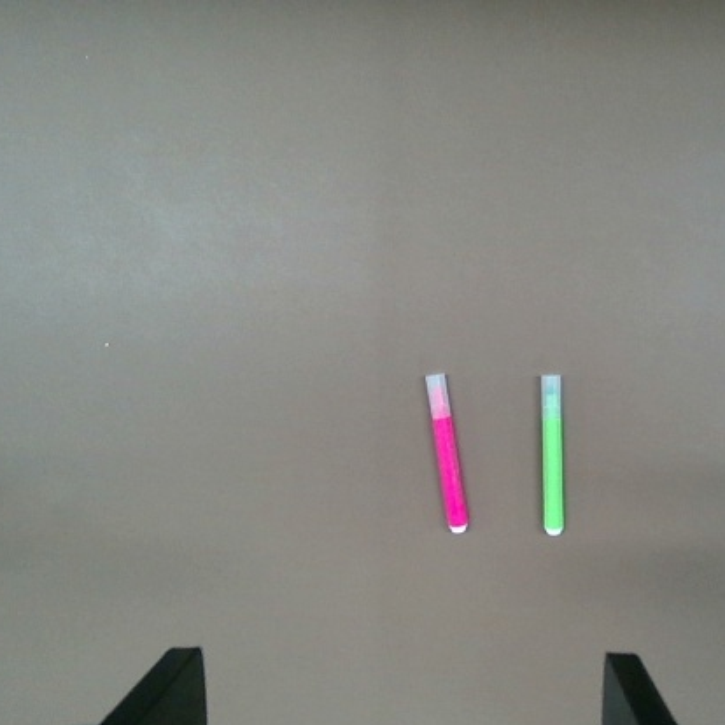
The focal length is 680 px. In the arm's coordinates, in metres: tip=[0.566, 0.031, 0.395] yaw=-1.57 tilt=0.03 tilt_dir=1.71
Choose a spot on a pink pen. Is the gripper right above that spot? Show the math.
Pink pen: pixel (438, 384)
Where the gripper would land: (453, 438)
Error right in the picture ≈ -0.011 m
Error up in the picture ≈ 0.044 m
Picture right, in the arm's axes = (cos(yaw), sin(yaw)) = (cos(-1.57), sin(-1.57)) = (0.001, -1.000)
Picture up, in the arm's axes = (-sin(yaw), cos(yaw)) = (1.000, 0.001)
Move = error right × picture right + error up × picture up = -0.011 × (0.001, -1.000) + 0.044 × (1.000, 0.001) = (0.044, 0.011) m
Goal = tip + move = (0.566, 0.031) + (0.044, 0.011) = (0.610, 0.042) m
Length of the move = √(0.044² + 0.011²) = 0.045 m
Lined up (within 0.02 m)? 0.045 ≥ 0.02, so no
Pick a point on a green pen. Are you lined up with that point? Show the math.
Green pen: pixel (550, 384)
Where the gripper would land: (453, 438)
Error right in the picture ≈ 0.079 m
Error up in the picture ≈ 0.043 m
Picture right, in the arm's axes = (cos(yaw), sin(yaw)) = (cos(-1.57), sin(-1.57)) = (0.001, -1.000)
Picture up, in the arm's axes = (-sin(yaw), cos(yaw)) = (1.000, 0.001)
Move = error right × picture right + error up × picture up = 0.079 × (0.001, -1.000) + 0.043 × (1.000, 0.001) = (0.043, -0.079) m
Goal = tip + move = (0.566, 0.031) + (0.043, -0.079) = (0.609, -0.048) m
Length of the move = √(0.043² + (-0.079)²) = 0.090 m
Lined up (within 0.02 m)? 0.090 ≥ 0.02, so no
